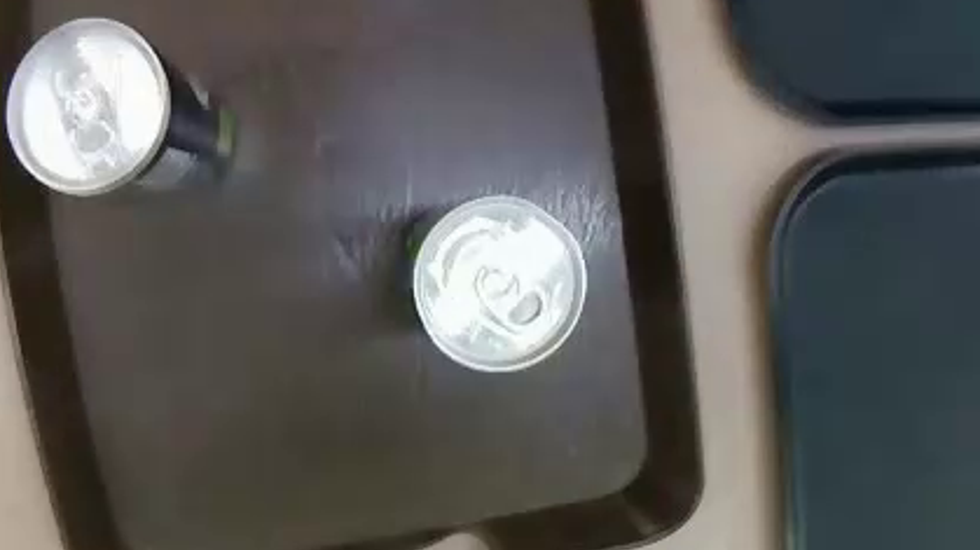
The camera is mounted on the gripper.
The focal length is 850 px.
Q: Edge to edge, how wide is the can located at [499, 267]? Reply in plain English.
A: The can located at [499, 267] is roughly 0.052 meters across.
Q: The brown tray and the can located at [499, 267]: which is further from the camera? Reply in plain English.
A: Between the brown tray and the can located at [499, 267], the object deeper in the scene is the brown tray.
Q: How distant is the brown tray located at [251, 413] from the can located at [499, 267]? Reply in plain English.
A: The 3D distance between the can located at [499, 267] and the brown tray located at [251, 413] comes to 0.165 meters.
